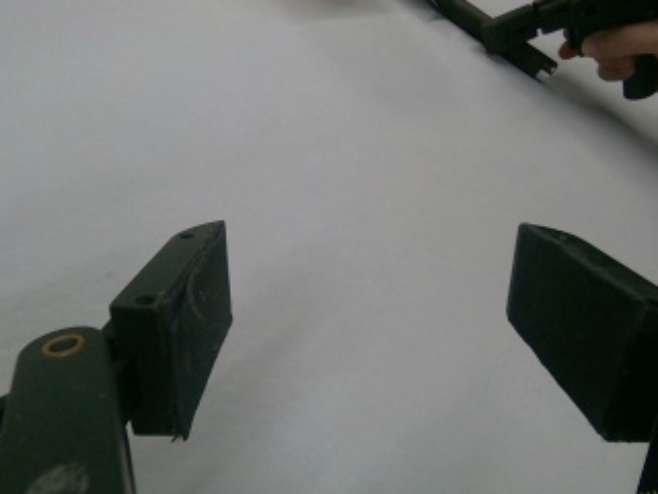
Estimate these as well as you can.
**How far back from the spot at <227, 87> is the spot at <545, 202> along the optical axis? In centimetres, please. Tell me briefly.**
With the spot at <227, 87> set to zero depth, the spot at <545, 202> sits at 5.5 cm.

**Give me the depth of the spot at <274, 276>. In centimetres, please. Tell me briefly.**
The camera is separated from the spot at <274, 276> by 17.1 cm.

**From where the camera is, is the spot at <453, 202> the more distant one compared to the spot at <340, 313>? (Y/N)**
Y

